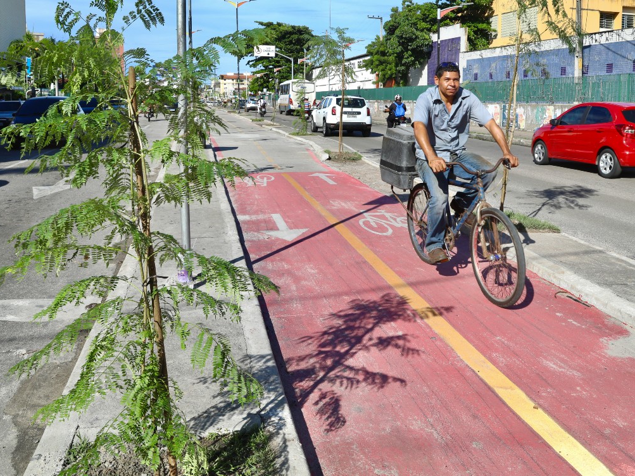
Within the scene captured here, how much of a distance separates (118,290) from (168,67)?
3.39 m

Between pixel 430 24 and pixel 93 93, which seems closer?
pixel 93 93

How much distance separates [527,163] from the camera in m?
17.8

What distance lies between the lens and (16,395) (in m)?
4.18

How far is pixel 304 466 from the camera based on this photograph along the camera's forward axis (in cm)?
312

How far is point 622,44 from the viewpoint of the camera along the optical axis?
33.9 m

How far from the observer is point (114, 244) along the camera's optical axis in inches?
323

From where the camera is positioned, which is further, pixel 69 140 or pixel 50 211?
pixel 50 211

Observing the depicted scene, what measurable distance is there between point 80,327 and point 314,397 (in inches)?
72.8

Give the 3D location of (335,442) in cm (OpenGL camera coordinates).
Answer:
(9, -108, -358)

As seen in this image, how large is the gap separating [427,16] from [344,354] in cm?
6298

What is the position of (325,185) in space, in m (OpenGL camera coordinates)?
(0.16, 1.02, -13.15)

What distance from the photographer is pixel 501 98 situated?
38543mm

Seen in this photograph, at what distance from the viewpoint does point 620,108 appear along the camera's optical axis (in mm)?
14526

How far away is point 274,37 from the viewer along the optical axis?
3.35m

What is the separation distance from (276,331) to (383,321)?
2.82ft

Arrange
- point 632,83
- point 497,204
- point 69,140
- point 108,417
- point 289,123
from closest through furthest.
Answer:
point 69,140 → point 108,417 → point 497,204 → point 632,83 → point 289,123

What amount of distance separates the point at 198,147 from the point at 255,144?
20906 millimetres

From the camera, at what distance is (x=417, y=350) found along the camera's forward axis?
478 cm

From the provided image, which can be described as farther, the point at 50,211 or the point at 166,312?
the point at 50,211

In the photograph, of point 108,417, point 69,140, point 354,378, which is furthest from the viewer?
point 354,378

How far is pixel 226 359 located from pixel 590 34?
37876 mm

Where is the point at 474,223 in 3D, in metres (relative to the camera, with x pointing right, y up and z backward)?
(1.39, 0.13, -5.94)
